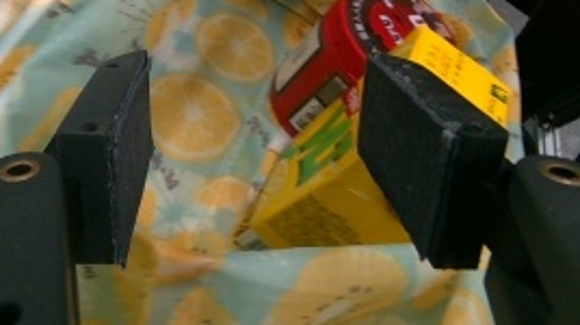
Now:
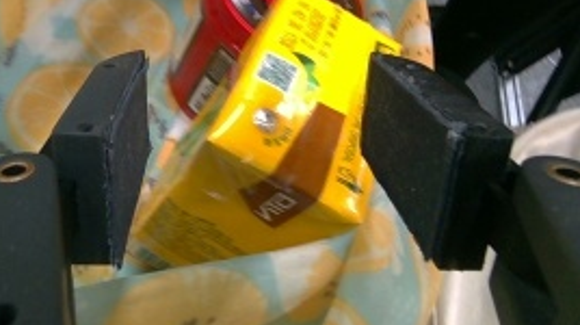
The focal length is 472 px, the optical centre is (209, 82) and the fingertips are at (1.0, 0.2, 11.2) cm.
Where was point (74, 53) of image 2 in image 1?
[192, 65]
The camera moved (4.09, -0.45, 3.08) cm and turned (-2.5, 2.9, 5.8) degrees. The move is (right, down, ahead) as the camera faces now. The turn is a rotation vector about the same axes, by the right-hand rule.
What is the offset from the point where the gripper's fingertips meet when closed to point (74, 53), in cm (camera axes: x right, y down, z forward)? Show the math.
Same point in image 1: (192, 65)
Lens distortion: small
Corrected for the turn = (192, 65) rotated by (2.5, -2.9, -5.8) degrees = (165, 47)
Disparity in x = 165 - 74 = 91 px
Pixels from centre = 165 - 209 = -44 px
Depth = (focal length × move right - pixels from centre × move ahead) / disparity = (472 × 4.09 - (-44) × 3.08) / 91 = (1930.48 - (-135.52)) / 91 = 2066 / 91 = 22.7 cm
Right of the camera = (x - centre x) × depth / focal length = (74 - 209) × 22.7 / 472 = -6.5 cm
Down from the camera = (y - centre y) × depth / focal length = (53 - 82) × 22.7 / 472 = -1.4 cm
From the fingertips = (right, down, depth) - fingertips = (-6.5, -1.4, 22.7) - (1.0, 0.2, 11.2) = (-7.5, -1.6, 11.5) cm
Would closing now pinch that exact spot? no
